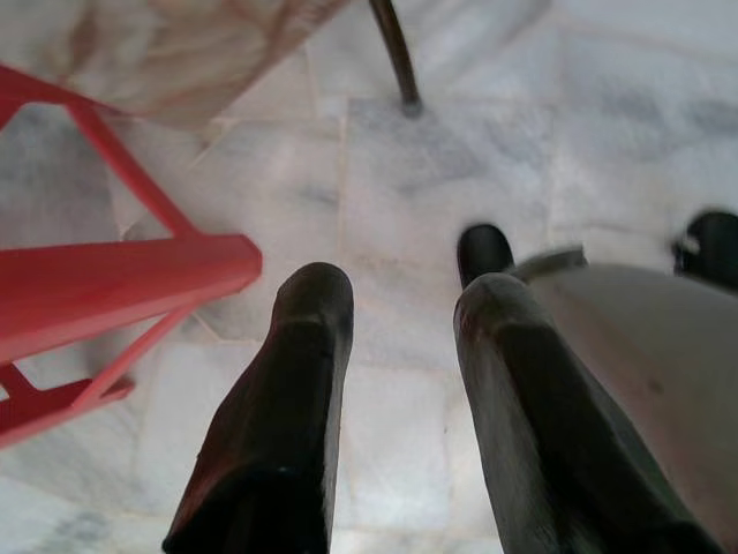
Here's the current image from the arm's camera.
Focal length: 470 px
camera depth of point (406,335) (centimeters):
65.5
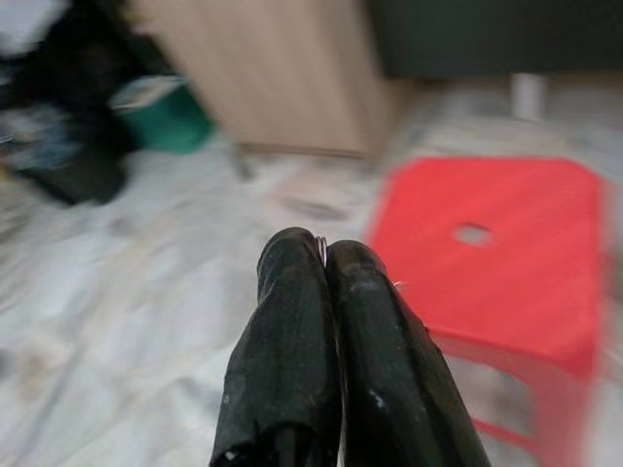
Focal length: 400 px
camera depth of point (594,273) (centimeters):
41.6
